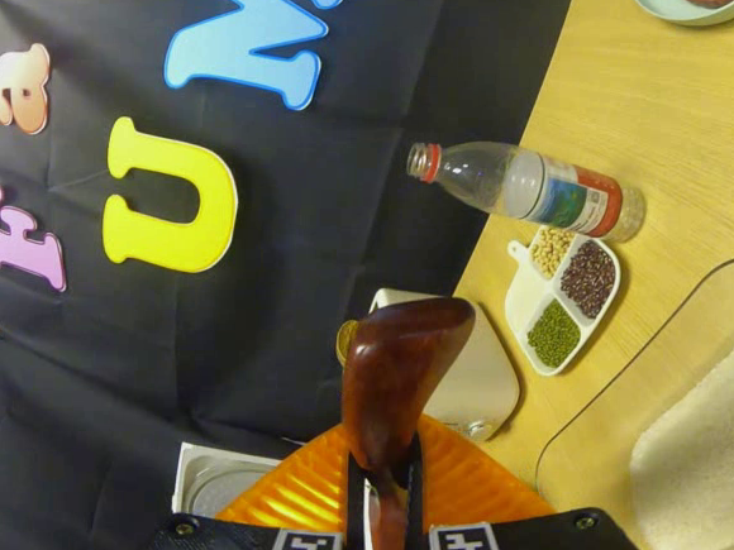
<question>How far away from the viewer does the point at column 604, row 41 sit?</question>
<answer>Roughly 36.6 centimeters from the viewpoint.</answer>
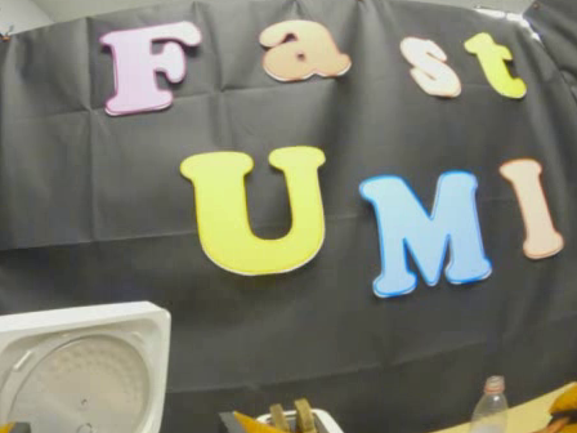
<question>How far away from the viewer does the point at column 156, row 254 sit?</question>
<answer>Roughly 90.6 centimeters from the viewpoint.</answer>
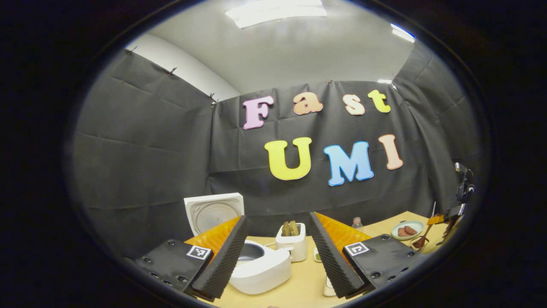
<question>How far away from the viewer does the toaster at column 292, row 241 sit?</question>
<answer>Roughly 49.3 centimeters from the viewpoint.</answer>
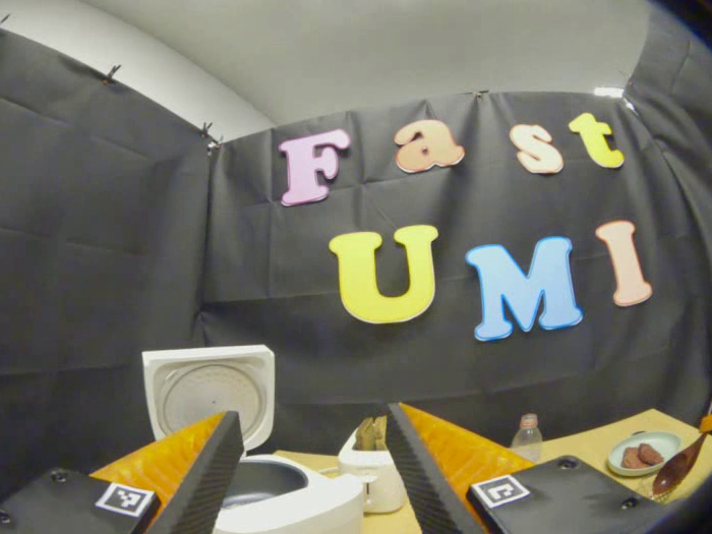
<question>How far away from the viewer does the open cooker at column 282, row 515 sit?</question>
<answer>Roughly 28.2 centimeters from the viewpoint.</answer>
